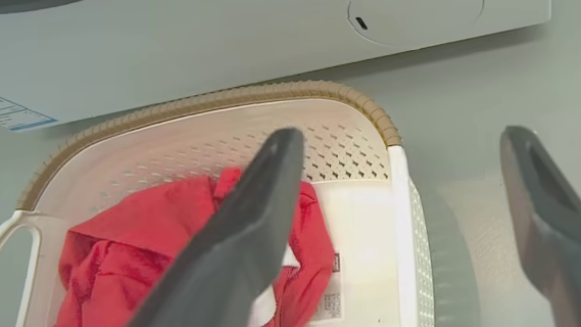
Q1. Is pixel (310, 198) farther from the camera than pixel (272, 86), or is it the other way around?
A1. pixel (310, 198)

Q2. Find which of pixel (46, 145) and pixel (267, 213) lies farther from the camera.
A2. pixel (46, 145)

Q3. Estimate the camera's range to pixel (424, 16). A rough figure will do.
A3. 394 mm

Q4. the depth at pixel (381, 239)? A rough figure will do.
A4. 418 mm

